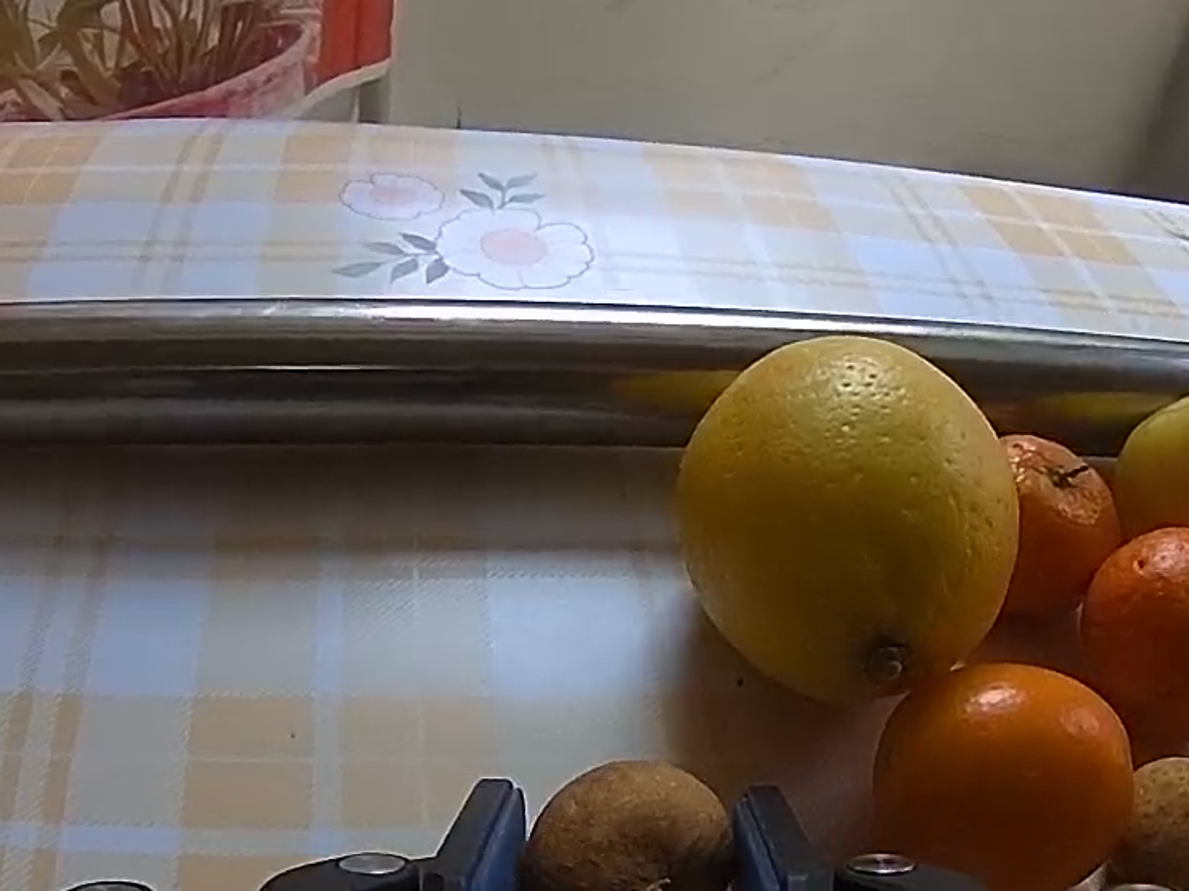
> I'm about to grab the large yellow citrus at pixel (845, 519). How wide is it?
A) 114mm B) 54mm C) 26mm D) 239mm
B
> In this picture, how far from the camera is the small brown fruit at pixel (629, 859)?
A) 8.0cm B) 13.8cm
B
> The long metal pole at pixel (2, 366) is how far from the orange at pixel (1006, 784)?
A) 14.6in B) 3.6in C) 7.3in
C
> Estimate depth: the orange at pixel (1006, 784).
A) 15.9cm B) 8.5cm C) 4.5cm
A
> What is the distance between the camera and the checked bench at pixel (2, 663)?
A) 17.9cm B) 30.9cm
A
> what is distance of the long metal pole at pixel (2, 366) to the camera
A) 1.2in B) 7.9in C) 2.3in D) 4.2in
B
